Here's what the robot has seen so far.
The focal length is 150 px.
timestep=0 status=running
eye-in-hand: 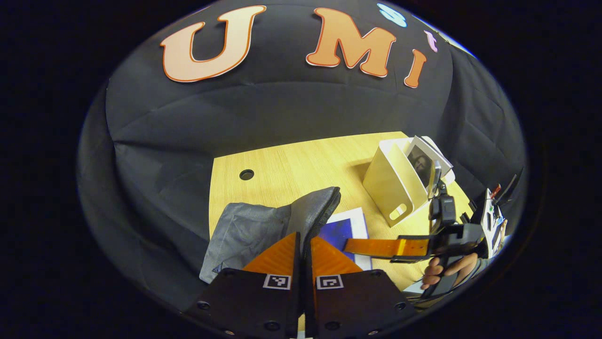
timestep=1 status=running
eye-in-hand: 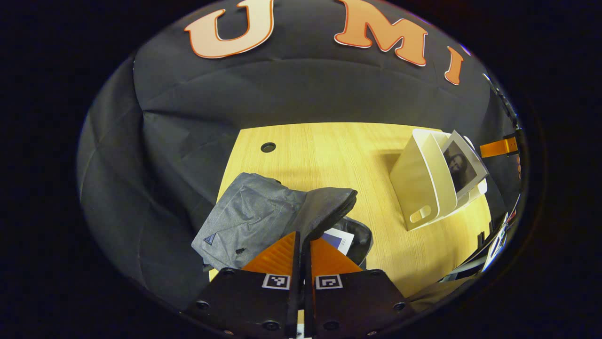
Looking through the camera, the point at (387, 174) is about 44 centimeters away.
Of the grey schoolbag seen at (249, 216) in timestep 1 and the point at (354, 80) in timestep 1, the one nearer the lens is the grey schoolbag seen at (249, 216) in timestep 1.
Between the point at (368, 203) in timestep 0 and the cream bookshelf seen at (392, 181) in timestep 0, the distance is 13 centimeters.
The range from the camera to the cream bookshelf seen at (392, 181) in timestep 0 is 37 centimeters.
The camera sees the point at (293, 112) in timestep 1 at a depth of 55 centimeters.
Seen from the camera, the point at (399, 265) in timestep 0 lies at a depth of 29 centimeters.
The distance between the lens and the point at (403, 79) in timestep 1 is 37 centimeters.
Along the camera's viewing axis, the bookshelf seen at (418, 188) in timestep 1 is 28 centimeters out.
